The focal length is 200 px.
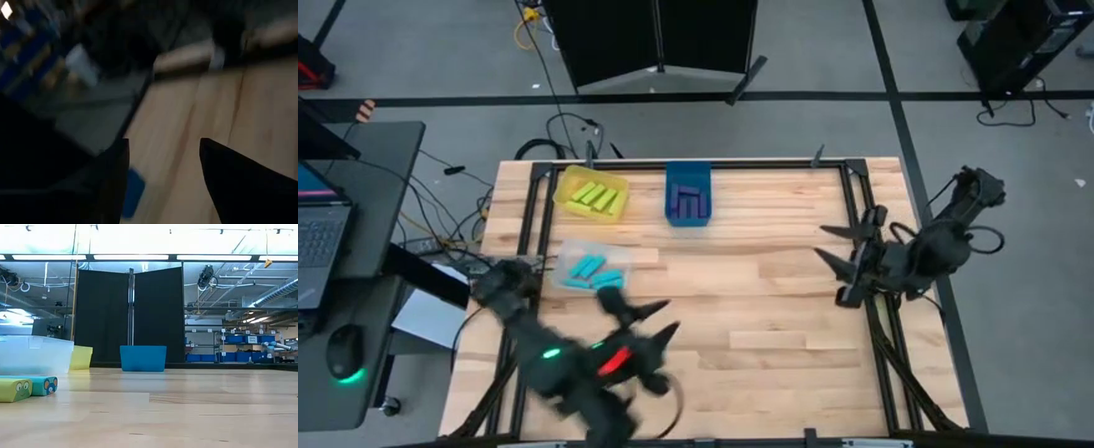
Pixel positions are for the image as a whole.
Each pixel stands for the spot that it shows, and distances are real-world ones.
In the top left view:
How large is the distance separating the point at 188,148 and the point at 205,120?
9.8 cm

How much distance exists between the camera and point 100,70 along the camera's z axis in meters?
3.591

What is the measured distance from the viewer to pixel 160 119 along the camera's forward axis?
0.692m

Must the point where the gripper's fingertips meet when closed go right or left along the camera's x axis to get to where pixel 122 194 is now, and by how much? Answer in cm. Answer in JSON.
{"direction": "left", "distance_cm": 2.0}

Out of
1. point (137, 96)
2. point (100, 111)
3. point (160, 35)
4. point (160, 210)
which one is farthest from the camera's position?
point (160, 35)

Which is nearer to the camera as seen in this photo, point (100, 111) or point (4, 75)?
point (100, 111)

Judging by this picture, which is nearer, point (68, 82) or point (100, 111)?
point (100, 111)

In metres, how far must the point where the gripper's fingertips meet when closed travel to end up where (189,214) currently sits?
0.395

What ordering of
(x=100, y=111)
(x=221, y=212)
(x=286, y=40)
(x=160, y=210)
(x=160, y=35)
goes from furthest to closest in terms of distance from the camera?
(x=160, y=35) → (x=100, y=111) → (x=286, y=40) → (x=160, y=210) → (x=221, y=212)

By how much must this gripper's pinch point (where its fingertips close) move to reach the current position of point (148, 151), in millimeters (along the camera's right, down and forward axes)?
(-12, 102, 523)

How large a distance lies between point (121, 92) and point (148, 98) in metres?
2.094

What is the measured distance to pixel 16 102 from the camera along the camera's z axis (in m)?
1.451

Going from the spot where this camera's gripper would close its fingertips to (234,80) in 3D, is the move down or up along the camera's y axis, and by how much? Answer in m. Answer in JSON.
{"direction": "up", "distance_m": 0.114}

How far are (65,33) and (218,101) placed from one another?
3.629m

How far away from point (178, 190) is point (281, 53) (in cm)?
45.8

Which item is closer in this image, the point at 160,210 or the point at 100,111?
the point at 160,210

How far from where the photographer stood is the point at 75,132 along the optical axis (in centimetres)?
292.5

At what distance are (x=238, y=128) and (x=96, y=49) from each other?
2.943 metres

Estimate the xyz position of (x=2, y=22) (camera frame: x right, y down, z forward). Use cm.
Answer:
(-323.0, -198.2, 435.8)

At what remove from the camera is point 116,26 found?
11.822 ft

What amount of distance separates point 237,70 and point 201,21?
2.422 metres

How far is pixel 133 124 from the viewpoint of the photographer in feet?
2.515

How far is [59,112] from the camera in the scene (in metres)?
3.832

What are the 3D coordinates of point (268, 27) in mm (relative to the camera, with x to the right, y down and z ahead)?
(399, -283, 673)

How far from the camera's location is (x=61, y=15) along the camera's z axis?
3552mm

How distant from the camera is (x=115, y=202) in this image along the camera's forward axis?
0.262 feet

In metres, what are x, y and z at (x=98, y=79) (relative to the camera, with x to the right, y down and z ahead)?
(-0.917, -0.589, 3.630)
